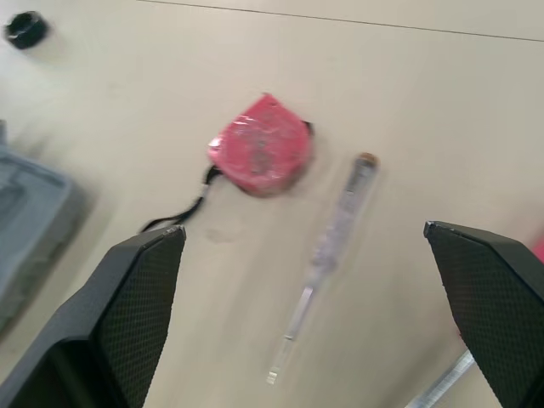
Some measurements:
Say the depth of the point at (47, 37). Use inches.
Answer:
Along the camera's viewing axis, the point at (47, 37) is 13.6 inches out.
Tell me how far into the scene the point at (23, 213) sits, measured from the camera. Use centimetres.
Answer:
Looking through the camera, the point at (23, 213) is about 22.6 centimetres away.
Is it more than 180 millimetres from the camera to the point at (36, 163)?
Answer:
Yes
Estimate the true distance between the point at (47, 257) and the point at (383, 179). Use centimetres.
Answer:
The distance separating the point at (47, 257) and the point at (383, 179) is roughly 20.6 centimetres.
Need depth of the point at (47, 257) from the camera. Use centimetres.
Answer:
In camera coordinates, the point at (47, 257) has a depth of 20.4 centimetres.
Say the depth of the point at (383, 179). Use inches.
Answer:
From the viewpoint of this photo, the point at (383, 179) is 7.3 inches away.
